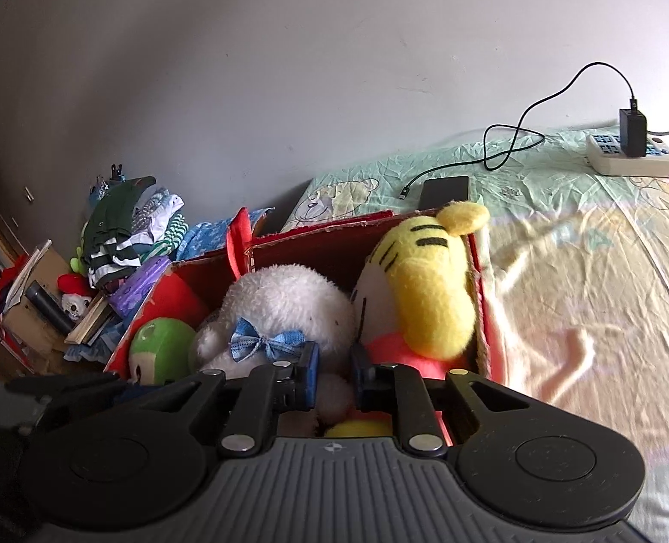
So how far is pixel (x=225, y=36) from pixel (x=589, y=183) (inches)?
27.8 inches.

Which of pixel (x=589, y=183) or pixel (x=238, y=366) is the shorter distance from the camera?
Pixel (x=238, y=366).

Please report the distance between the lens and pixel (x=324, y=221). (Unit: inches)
20.5 inches.

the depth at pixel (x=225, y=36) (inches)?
19.4 inches.

